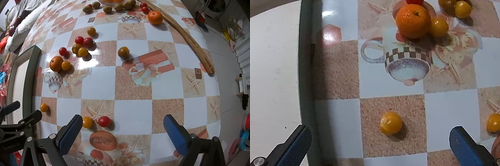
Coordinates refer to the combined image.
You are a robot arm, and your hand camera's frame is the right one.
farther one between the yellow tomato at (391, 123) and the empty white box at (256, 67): empty white box
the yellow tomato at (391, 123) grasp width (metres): 0.023
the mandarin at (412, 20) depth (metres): 0.151
